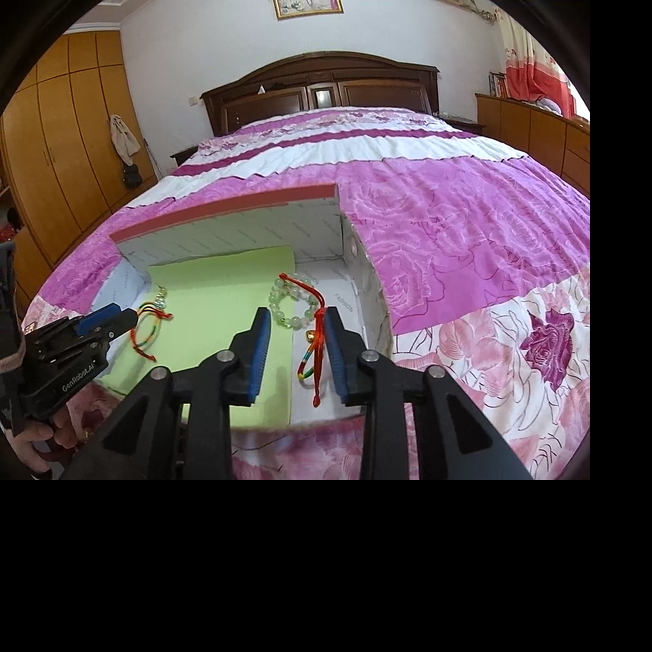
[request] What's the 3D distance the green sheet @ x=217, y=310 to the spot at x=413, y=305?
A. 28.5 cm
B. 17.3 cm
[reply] B
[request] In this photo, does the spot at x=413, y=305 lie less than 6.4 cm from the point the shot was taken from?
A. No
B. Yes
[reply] A
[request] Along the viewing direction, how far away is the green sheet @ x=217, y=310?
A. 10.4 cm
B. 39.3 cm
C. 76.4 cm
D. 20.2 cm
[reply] D
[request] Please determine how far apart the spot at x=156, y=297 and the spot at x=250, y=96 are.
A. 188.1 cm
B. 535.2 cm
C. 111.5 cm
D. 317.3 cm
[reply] A
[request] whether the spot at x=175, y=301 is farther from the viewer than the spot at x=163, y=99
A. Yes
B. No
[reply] B
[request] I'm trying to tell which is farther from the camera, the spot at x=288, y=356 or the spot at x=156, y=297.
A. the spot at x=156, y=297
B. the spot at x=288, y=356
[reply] A
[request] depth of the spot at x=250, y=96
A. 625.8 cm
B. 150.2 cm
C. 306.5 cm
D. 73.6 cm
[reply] B
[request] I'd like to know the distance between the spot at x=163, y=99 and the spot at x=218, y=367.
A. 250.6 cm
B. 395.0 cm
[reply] A
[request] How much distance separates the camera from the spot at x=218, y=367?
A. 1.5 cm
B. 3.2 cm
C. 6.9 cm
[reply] C
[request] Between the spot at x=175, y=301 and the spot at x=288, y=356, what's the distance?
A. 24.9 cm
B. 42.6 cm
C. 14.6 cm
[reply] C
